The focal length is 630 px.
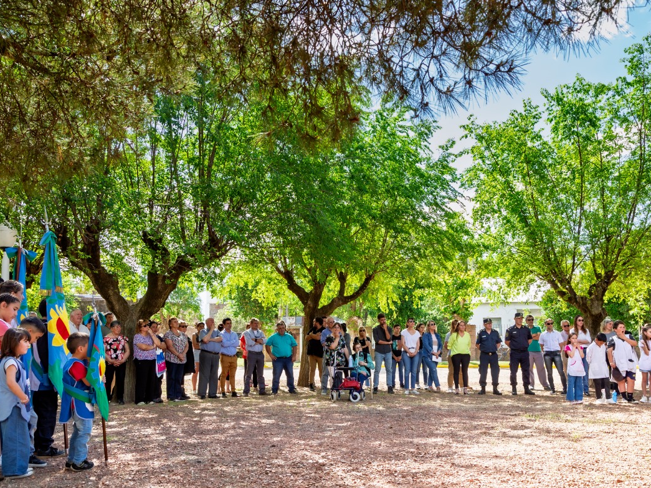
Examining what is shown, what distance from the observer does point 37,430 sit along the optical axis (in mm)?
7207

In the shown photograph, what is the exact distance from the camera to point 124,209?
12680mm

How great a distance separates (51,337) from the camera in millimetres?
6959

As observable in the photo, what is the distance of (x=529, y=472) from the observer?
6.32 metres

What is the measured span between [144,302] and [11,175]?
737cm

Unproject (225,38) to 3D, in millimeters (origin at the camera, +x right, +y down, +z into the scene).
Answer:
(-1004, -2074, 6326)

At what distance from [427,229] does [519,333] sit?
12.7 ft

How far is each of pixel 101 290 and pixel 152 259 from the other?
6.85 feet

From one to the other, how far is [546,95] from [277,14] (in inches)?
594

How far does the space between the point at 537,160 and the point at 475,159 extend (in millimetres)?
2075

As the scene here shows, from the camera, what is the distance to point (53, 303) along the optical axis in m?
7.26

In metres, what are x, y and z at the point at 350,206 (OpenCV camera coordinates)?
(0.62, -0.93, 15.50)

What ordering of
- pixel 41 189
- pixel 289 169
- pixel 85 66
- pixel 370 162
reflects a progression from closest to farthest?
1. pixel 85 66
2. pixel 41 189
3. pixel 289 169
4. pixel 370 162

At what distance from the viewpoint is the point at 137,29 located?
6.58 meters

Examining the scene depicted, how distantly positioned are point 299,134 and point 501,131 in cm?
1410

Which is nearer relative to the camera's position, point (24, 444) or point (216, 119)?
point (24, 444)

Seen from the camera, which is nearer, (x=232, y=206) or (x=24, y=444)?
(x=24, y=444)

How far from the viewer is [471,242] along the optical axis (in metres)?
19.0

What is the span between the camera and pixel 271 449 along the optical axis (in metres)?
7.75

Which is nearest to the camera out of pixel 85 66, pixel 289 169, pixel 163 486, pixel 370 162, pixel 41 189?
pixel 163 486

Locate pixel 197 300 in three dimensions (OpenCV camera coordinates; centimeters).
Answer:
(-1458, 641, 7139)

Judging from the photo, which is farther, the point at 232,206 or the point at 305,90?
the point at 232,206

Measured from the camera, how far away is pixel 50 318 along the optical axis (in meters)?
7.14
